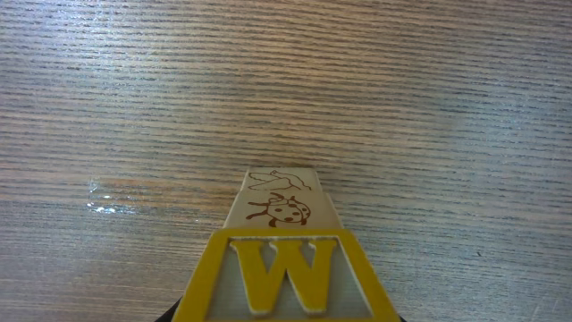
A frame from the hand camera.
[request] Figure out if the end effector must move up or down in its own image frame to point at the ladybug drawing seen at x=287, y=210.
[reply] Needs to go up.
